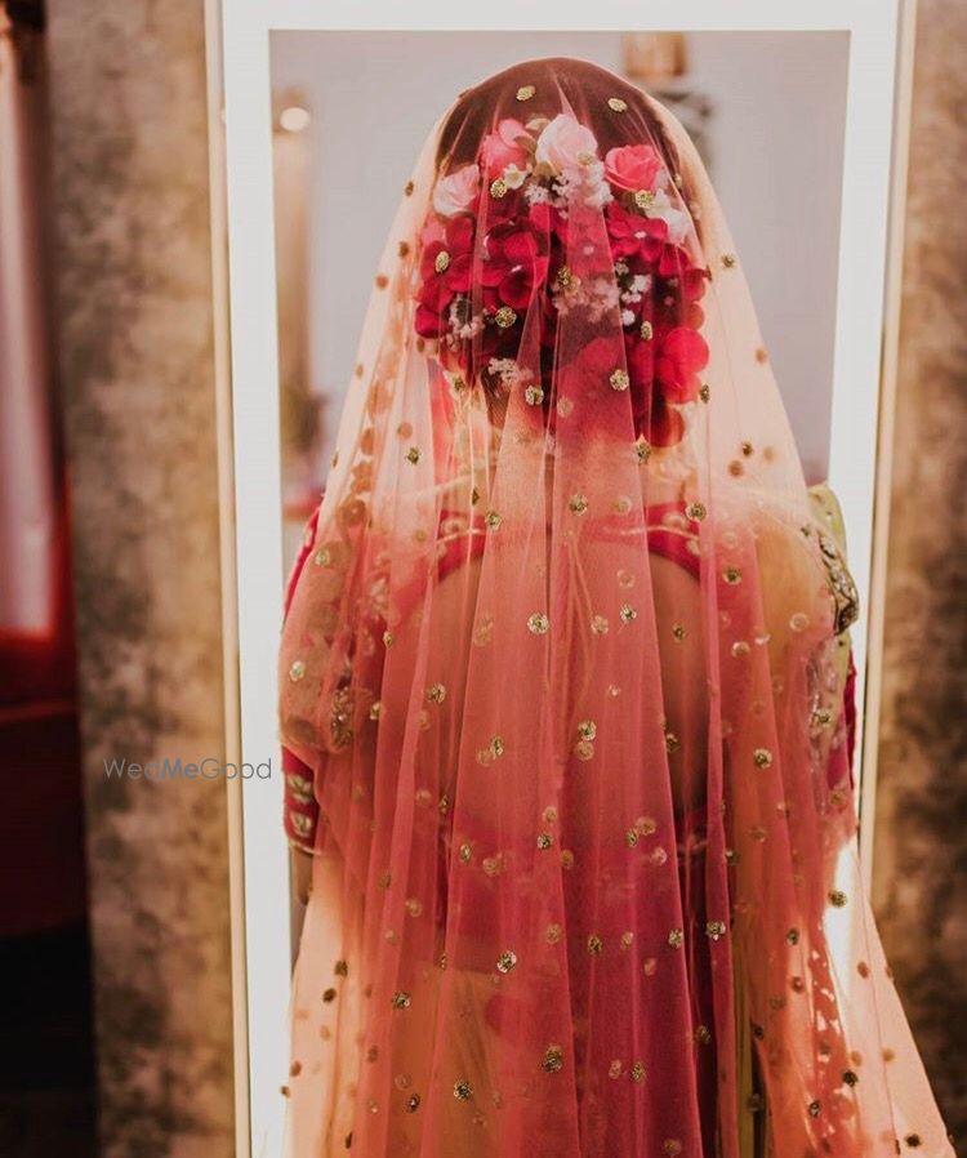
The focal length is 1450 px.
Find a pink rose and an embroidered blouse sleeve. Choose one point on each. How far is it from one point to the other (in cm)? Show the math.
Pink rose: pixel (565, 143), depth ≈ 99.1 cm
Embroidered blouse sleeve: pixel (290, 764), depth ≈ 119.3 cm
Difference in the image plane ≈ 50.0 cm
Depth difference = 119.3 - 99.1 = 20.2 cm
Straight-line distance = √(difference in the image plane² + depth difference²) = √(50.0² + 20.2²) = 53.9 cm
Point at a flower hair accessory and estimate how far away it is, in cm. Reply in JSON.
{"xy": [565, 267], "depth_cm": 99.1}
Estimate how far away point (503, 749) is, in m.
1.012
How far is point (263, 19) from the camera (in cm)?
130.5
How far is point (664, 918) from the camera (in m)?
1.024
